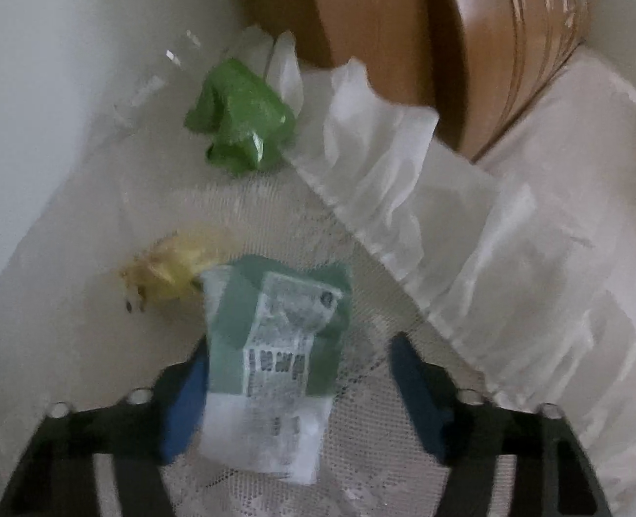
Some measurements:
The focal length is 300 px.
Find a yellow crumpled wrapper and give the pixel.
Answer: column 168, row 267
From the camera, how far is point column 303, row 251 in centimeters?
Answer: 14.8
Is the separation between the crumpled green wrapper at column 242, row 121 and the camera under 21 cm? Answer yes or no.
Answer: yes
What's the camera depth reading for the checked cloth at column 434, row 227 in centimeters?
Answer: not in the image
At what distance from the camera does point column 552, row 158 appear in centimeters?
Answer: 47.0
